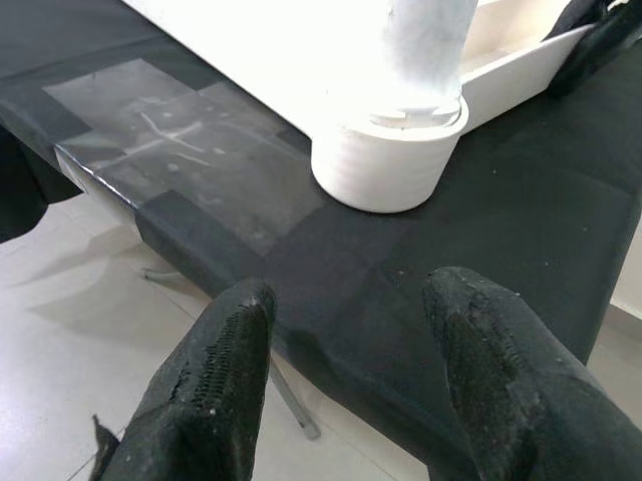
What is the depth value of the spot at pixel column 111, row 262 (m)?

1.000 metres

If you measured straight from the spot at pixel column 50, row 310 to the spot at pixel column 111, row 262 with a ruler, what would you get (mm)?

165 millimetres

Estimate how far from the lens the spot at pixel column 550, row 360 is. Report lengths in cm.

6.3 centimetres

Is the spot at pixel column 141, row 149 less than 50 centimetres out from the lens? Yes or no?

yes

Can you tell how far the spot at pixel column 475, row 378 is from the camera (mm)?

71 millimetres

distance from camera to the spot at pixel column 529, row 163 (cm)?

24.7 centimetres

